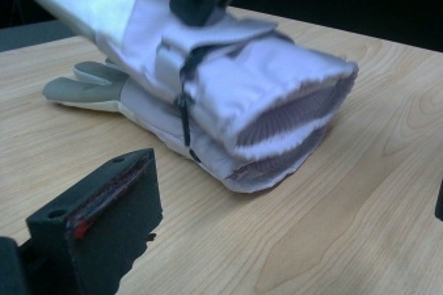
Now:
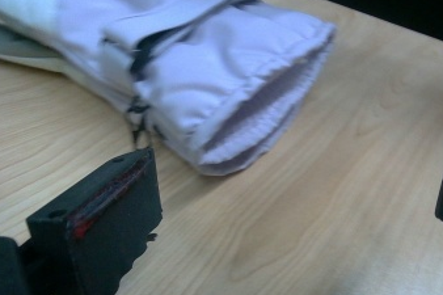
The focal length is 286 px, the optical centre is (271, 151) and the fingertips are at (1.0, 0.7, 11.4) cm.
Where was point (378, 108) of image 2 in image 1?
[405, 128]
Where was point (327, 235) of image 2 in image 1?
[351, 251]
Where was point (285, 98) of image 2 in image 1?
[309, 124]
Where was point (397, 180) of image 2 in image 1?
[426, 198]
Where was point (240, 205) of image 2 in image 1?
[267, 222]
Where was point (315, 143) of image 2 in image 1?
[340, 164]
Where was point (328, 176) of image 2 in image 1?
[353, 195]
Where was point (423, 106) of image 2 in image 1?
out of view
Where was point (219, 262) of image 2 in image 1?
[246, 275]
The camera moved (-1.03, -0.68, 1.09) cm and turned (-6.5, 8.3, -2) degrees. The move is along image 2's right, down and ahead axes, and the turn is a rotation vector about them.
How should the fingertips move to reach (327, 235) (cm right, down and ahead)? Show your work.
In image 1: (351, 251)
Lens distortion: small
Corrected for the turn = (351, 251) rotated by (6.5, -8.3, 2) degrees = (303, 215)
Parallax in x = 303 - 327 = -24 px
Pixels from centre = 303 - 271 = 32 px
Depth = (focal length * move right - pixels from centre * move ahead) / parallax = (286 * (-1.03) - 32 * 1.09) / (-24) = (-294.58 - 34.88) / (-24) = -329.46 / (-24) = 13.7 cm
Right of the camera = (x - centre x) * depth / focal length = (327 - 271) * 13.7 / 286 = 2.7 cm
Down from the camera = (y - centre y) * depth / focal length = (235 - 151) * 13.7 / 286 = 4.0 cm
Offset = (right, down, depth) - fingertips = (2.7, 4.0, 13.7) - (1.0, 0.7, 11.4) = (1.7, 3.3, 2.3) cm
Between the fingers? no
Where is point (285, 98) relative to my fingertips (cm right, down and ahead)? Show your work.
In image 1: (309, 124)
Lens distortion: small
Corrected for the turn = (309, 124) rotated by (6.5, -8.3, 2) degrees = (269, 92)
Parallax in x = 269 - 285 = -16 px
Pixels from centre = 269 - 271 = -2 px
Depth = (focal length * move right - pixels from centre * move ahead) / parallax = (286 * (-1.03) - (-2) * 1.09) / (-16) = (-294.58 - (-2.18)) / (-16) = -292.4 / (-16) = 18.3 cm
Right of the camera = (x - centre x) * depth / focal length = (285 - 271) * 18.3 / 286 = 0.9 cm
Down from the camera = (y - centre y) * depth / focal length = (98 - 151) * 18.3 / 286 = -3.4 cm
Offset = (right, down, depth) - fingertips = (0.9, -3.4, 18.3) - (1.0, 0.7, 11.4) = (-0.1, -4.1, 6.9) cm
Between the fingers? no
